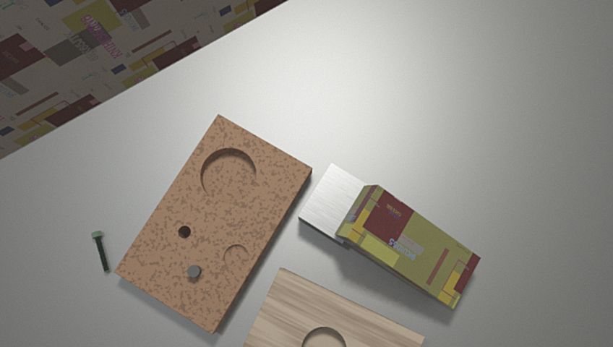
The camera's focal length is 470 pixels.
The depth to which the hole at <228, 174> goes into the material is 1.2 cm.
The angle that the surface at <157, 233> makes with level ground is 0°.
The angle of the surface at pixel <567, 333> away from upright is 90°.
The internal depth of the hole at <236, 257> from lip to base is 0.3 cm.
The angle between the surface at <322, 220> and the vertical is 90°.
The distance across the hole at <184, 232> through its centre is 1.1 cm.
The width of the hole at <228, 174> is 4.8 cm.
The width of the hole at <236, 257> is 2.1 cm.
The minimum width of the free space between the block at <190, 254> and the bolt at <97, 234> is 1.0 cm.
